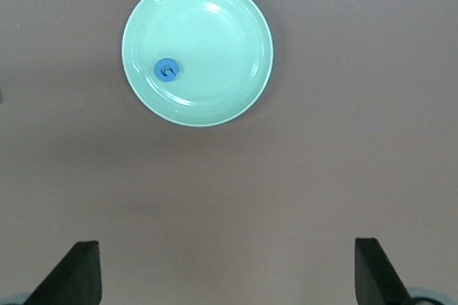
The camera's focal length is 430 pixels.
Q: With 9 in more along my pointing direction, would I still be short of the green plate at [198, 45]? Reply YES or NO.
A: YES.
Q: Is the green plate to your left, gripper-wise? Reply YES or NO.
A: YES.
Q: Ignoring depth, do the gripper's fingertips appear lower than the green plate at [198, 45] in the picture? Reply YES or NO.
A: YES.
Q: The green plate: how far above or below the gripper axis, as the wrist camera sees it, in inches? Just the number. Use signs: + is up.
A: 2.7
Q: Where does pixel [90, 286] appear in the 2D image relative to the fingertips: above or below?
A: Below.
